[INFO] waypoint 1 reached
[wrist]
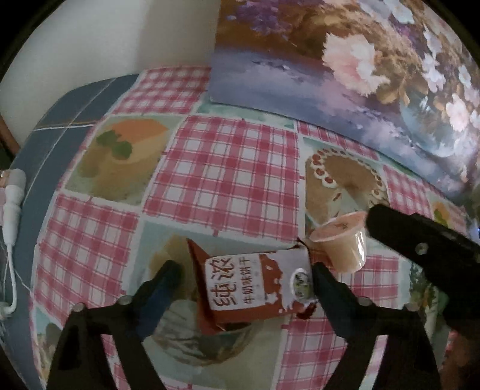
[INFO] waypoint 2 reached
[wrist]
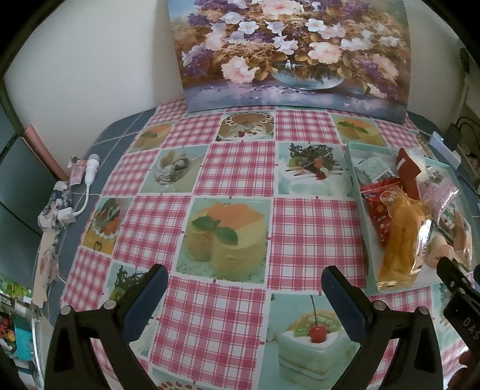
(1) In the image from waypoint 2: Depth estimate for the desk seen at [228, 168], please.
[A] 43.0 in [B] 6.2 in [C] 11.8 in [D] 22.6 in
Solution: [C]
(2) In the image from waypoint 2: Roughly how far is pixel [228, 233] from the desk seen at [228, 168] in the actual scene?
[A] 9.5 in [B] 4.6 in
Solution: [B]
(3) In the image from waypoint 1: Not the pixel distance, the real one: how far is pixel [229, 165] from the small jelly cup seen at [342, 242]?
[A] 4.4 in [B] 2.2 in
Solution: [A]
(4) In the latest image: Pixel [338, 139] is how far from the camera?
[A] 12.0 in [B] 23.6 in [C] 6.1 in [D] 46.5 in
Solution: [A]
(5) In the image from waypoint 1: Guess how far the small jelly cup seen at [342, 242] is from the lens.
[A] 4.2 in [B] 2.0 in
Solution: [A]
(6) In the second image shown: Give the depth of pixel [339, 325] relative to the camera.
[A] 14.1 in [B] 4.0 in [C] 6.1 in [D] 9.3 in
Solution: [C]
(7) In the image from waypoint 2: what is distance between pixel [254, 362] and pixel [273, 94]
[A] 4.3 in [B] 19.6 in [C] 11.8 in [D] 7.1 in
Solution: [B]
